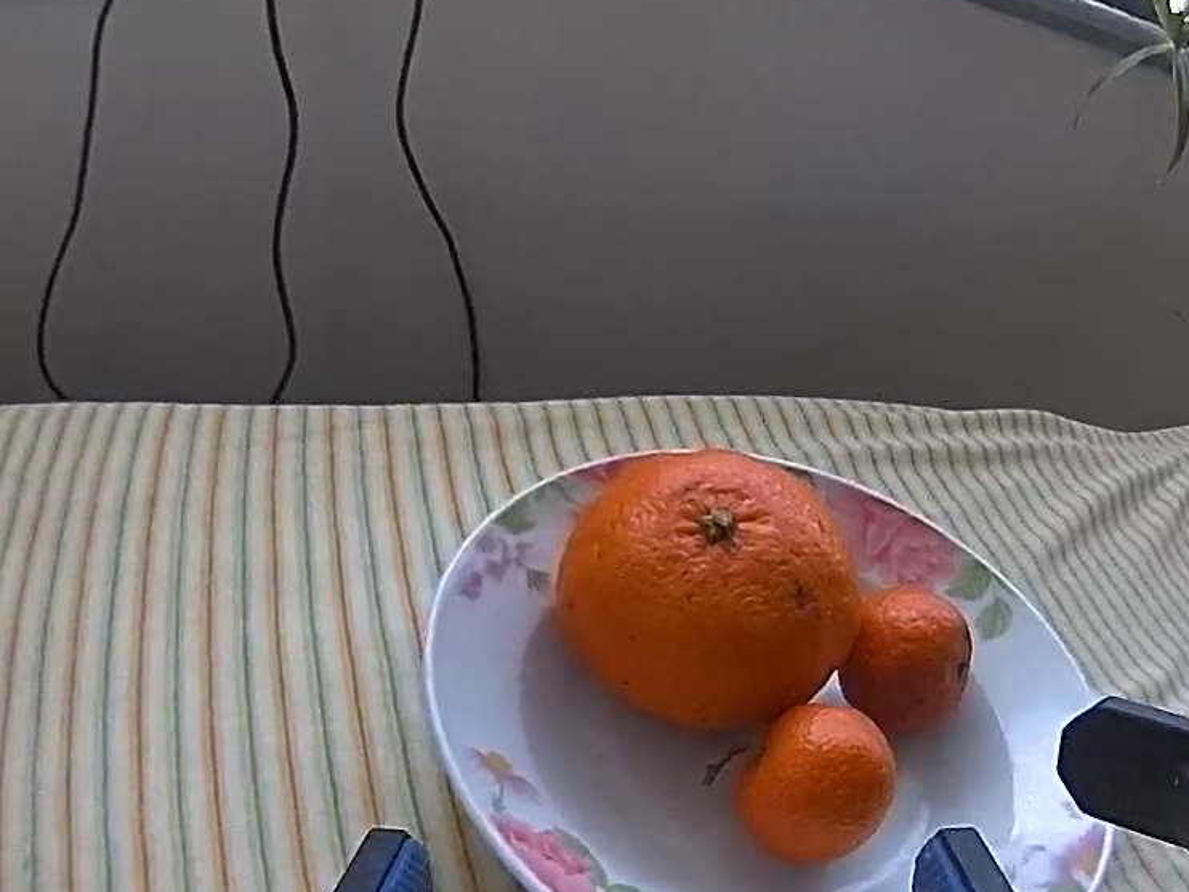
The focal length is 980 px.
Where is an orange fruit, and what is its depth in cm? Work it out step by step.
Position in the image: (705, 578)
Endpoints: (570, 531), (847, 646)
Size in the image = √((847 − 570)² + (646 − 531)²) = 300 px
True size ≈ 7.2 cm
Depth = focal length × true size / size in the image = 980 × 7.2 / 300 = 23.5 cm
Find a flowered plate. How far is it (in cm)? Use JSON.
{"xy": [608, 811], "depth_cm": 22.6}
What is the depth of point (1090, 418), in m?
0.69
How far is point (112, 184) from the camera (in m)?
0.37
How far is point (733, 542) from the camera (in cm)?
22.5
